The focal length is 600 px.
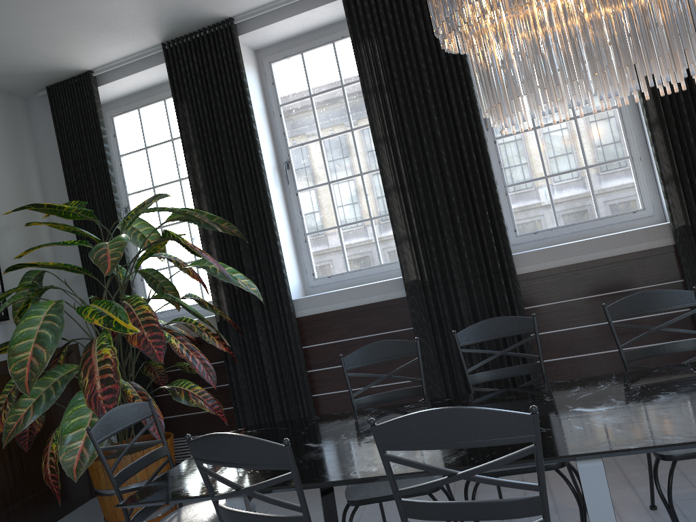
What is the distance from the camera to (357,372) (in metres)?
4.19

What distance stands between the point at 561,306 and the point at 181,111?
301 cm

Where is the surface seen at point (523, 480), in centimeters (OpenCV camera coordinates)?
(96, 134, 332)

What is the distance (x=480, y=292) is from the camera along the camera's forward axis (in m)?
3.87

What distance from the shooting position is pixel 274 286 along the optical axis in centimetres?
427

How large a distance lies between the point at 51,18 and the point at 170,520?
3.15 metres

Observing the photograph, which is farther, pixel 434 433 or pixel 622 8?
pixel 622 8

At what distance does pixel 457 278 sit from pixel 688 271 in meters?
1.33

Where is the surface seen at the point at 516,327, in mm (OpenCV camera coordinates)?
(812, 438, 2896)

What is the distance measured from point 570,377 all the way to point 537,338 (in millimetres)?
1128

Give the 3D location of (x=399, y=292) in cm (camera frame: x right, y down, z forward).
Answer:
(35, 38, 409)

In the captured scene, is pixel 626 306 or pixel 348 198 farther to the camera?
pixel 348 198

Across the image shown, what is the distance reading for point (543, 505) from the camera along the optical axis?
1.41 m

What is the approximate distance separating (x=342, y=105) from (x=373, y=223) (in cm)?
93

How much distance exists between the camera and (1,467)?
3.99 metres

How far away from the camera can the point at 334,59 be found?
15.1ft

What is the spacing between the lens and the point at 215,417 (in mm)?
4533

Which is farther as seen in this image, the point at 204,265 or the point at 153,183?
the point at 153,183

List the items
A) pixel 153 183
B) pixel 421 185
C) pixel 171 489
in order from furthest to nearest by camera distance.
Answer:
pixel 153 183, pixel 421 185, pixel 171 489

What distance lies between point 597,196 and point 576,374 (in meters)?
1.19

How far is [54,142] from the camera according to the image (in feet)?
16.4

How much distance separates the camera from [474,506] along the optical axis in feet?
4.72

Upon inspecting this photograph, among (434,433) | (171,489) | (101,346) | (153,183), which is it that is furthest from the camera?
(153,183)
